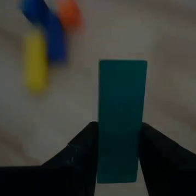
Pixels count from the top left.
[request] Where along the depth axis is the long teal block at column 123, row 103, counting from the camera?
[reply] 9.1 cm
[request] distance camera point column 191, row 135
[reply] 19.8 cm
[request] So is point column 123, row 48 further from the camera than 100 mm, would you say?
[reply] Yep
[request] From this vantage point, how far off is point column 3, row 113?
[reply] 23.9 cm
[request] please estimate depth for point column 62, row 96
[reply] 23.1 cm
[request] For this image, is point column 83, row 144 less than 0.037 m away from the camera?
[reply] Nope
